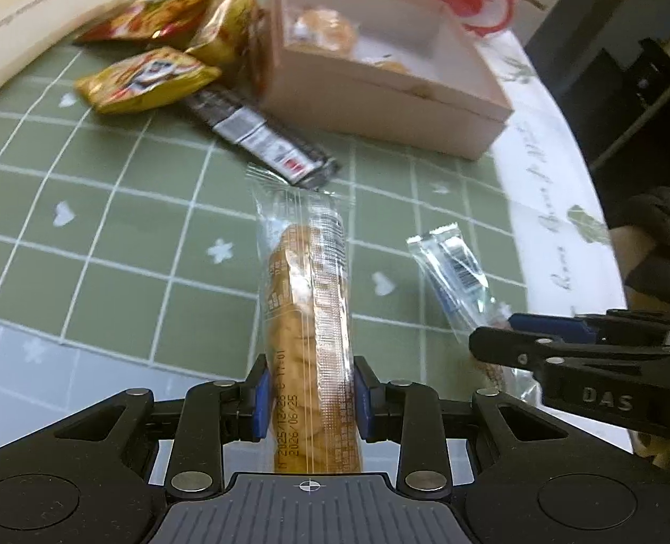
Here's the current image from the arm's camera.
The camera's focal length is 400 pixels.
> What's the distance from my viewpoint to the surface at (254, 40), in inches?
The z-distance from the camera to the surface at (254, 40) is 10.8 inches.
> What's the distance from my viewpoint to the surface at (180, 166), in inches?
The z-distance from the camera to the surface at (180, 166) is 9.2 inches.
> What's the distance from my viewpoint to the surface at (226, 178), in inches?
The z-distance from the camera to the surface at (226, 178) is 9.5 inches.
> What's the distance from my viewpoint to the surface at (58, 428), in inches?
The z-distance from the camera to the surface at (58, 428) is 2.7 inches.
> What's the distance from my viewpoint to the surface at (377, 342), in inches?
The z-distance from the camera to the surface at (377, 342) is 9.0 inches.
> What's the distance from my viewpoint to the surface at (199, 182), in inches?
The z-distance from the camera to the surface at (199, 182) is 9.2 inches.
